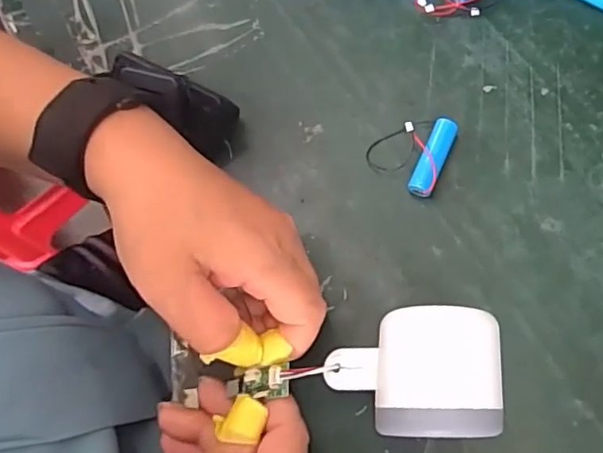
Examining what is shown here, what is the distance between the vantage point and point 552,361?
281 millimetres

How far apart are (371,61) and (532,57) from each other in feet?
0.357

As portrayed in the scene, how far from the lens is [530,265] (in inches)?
11.71

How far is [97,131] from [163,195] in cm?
4.4

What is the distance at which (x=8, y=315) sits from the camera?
28.8 centimetres

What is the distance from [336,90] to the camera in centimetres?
35.2

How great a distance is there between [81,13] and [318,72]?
169 millimetres

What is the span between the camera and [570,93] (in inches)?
12.61

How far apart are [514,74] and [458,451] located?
0.747 ft

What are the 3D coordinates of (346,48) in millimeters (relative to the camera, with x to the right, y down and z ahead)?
(32, -121, 360)

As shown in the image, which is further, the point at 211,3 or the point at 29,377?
the point at 211,3

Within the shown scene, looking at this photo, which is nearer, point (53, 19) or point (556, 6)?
point (556, 6)

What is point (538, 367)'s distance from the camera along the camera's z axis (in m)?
0.282

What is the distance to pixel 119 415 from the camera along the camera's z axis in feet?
1.036

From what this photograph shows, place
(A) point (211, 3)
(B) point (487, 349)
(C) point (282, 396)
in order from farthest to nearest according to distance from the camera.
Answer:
(A) point (211, 3), (C) point (282, 396), (B) point (487, 349)

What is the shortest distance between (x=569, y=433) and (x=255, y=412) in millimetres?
157

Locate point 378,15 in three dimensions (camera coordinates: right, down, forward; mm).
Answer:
(55, -148, 366)

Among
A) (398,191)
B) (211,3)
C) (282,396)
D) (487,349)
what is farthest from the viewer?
(211,3)

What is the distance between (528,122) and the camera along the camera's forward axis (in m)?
0.321

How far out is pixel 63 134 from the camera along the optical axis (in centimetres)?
27.3

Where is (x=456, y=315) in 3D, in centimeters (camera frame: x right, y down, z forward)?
(7.3, 4.1, 25.0)

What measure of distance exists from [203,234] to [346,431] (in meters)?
0.126

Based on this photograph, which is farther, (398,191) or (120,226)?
(398,191)
